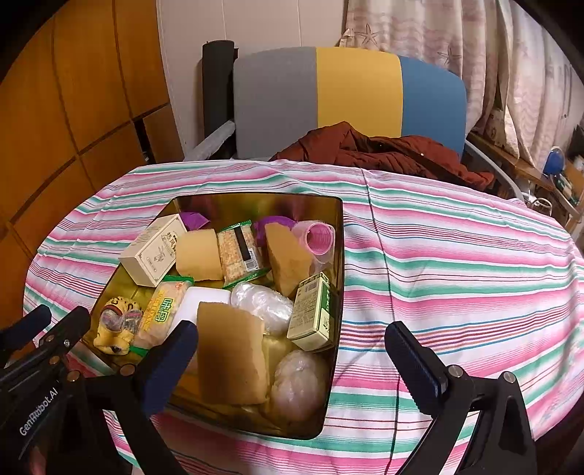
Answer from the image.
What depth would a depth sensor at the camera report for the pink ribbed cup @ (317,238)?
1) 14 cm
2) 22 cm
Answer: 2
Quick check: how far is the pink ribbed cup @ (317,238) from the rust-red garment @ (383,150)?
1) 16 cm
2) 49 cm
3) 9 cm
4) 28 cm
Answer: 2
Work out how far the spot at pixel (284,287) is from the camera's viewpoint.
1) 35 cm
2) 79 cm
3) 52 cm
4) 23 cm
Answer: 4
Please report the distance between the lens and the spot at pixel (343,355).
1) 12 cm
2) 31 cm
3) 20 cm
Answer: 3
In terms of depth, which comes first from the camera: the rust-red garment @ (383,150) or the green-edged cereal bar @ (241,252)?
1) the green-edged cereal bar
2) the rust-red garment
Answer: 1
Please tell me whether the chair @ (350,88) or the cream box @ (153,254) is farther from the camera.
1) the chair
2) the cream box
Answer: 1
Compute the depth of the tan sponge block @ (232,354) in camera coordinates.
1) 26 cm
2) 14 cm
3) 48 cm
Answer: 2
